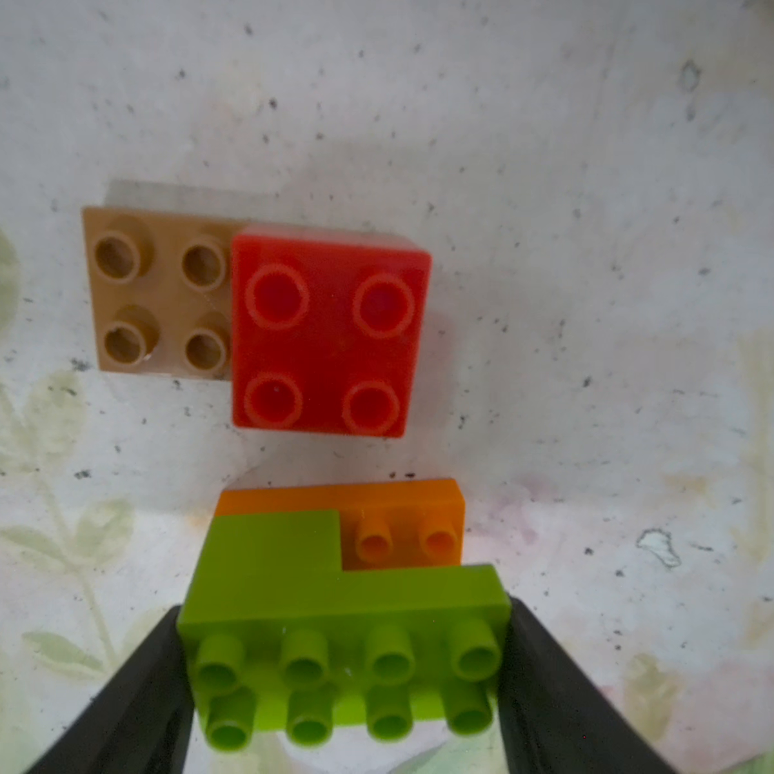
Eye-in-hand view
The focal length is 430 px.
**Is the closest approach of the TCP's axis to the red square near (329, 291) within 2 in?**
No.

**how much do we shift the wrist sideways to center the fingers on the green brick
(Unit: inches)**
0.2 in left.

